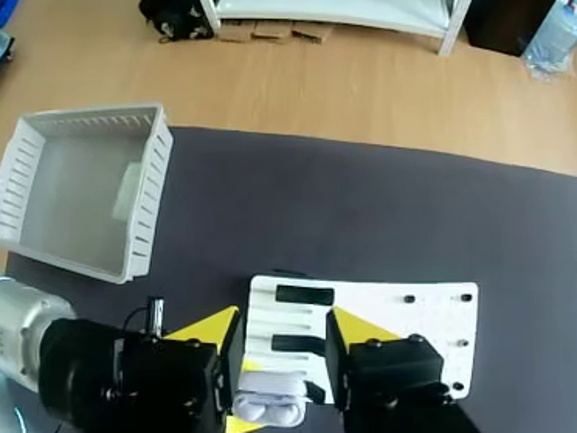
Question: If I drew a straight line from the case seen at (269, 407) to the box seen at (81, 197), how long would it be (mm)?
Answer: Around 463 millimeters, point to point.

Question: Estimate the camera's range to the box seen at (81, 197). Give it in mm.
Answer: 472 millimeters or so.

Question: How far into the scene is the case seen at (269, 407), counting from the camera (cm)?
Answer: 19.1 centimeters or so.

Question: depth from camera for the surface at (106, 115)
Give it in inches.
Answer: Approximately 17.0 inches.

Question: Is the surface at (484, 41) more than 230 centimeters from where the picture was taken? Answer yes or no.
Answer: no

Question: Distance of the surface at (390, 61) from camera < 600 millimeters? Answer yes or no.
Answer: no

